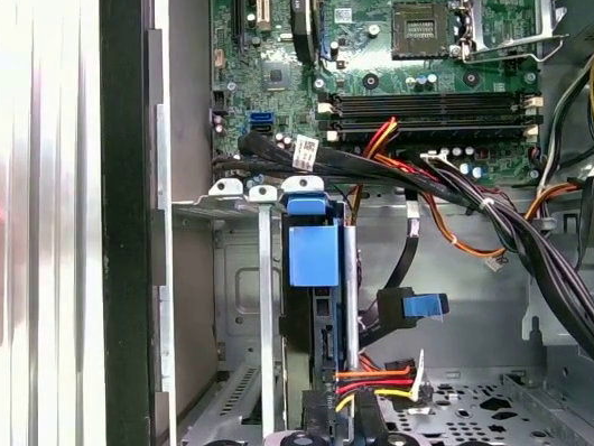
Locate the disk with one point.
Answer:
[316,256]

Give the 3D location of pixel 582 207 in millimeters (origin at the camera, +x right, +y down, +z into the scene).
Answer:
(166, -9, 251)

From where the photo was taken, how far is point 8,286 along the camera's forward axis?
0.368 metres

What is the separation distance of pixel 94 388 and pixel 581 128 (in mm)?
429

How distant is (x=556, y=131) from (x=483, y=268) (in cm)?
11.4

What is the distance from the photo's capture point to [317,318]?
0.196m

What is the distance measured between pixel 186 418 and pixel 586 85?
35.2 cm

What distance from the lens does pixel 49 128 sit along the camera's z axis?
37.0 cm

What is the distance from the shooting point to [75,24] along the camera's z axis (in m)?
0.372

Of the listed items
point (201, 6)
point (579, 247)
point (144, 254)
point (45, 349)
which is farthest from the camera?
point (45, 349)

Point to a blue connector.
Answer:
(423, 306)

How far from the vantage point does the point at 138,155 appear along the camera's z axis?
0.598 feet

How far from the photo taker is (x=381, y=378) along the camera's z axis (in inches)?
7.75

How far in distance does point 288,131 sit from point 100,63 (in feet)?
0.552

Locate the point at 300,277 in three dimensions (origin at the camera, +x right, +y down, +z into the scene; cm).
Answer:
(0.2, 2.3, 19.1)

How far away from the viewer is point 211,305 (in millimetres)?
334

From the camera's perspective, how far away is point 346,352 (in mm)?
200

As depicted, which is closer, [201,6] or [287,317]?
[287,317]

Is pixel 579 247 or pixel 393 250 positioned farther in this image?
pixel 393 250
